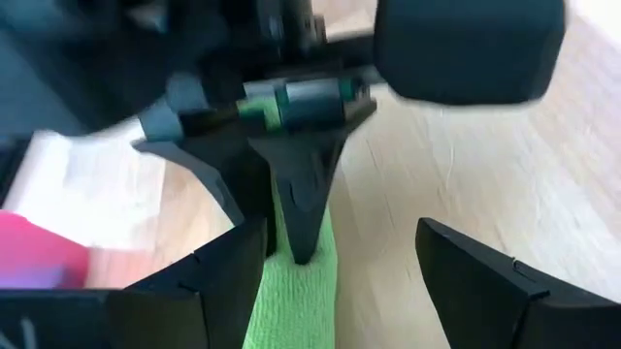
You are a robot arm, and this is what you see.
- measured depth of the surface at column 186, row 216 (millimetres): 218
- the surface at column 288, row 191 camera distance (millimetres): 135
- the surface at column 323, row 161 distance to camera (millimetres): 130
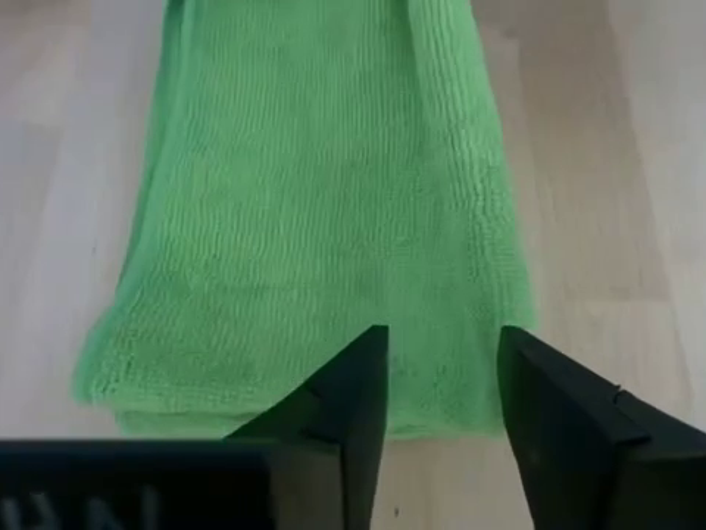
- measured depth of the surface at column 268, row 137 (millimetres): 190
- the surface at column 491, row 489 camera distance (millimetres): 149
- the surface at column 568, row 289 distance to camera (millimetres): 170
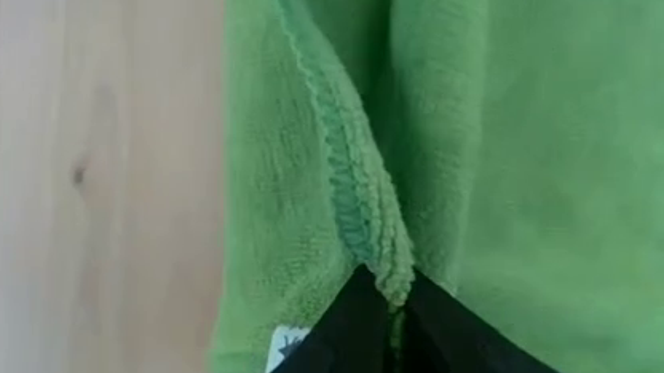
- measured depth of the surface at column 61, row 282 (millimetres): 169
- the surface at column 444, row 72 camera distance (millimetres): 142
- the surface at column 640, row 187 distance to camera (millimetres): 167
